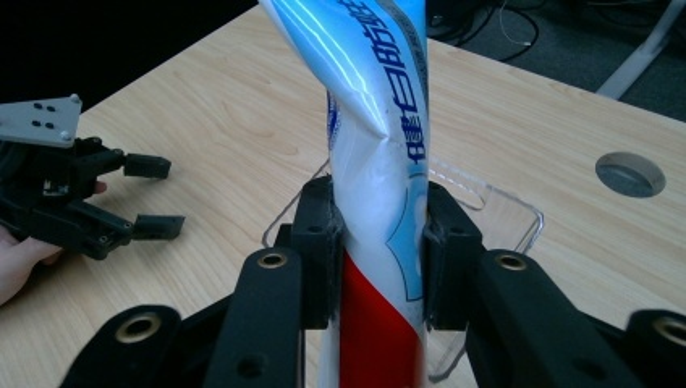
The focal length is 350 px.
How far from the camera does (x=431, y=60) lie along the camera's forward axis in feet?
1.38

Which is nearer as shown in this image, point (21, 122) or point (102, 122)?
point (21, 122)

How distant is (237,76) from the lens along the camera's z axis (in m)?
0.45

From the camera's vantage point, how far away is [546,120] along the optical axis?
341mm

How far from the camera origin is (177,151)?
389 mm

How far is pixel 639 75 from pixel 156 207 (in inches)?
60.72

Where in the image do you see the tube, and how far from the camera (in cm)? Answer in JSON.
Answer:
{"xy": [377, 152], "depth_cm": 7.8}

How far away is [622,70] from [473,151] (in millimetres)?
1285

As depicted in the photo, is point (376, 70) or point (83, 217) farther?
point (83, 217)

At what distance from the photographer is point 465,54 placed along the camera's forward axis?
417mm

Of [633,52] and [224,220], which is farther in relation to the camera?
[633,52]

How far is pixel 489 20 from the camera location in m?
1.52

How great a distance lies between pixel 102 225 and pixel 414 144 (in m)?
0.28

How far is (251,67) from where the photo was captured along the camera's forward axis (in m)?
0.46

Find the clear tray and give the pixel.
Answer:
(518,212)

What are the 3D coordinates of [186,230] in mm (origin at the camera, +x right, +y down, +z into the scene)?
(-144, 33, 326)

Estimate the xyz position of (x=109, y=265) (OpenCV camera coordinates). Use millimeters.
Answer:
(-210, 64, 315)

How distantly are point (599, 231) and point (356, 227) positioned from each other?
10.70 inches

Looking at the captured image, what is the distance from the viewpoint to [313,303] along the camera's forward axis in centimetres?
8.3
